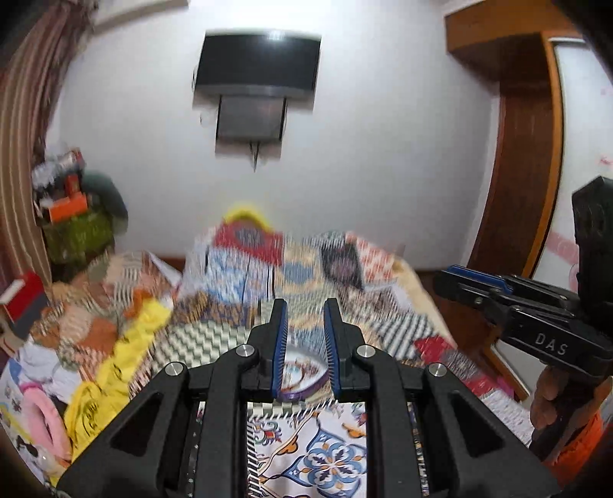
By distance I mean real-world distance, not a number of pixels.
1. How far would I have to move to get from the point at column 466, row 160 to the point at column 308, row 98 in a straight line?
1.43m
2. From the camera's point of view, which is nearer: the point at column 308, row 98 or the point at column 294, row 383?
the point at column 294, row 383
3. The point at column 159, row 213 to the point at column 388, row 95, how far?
1.77m
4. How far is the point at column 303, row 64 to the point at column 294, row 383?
1.52m
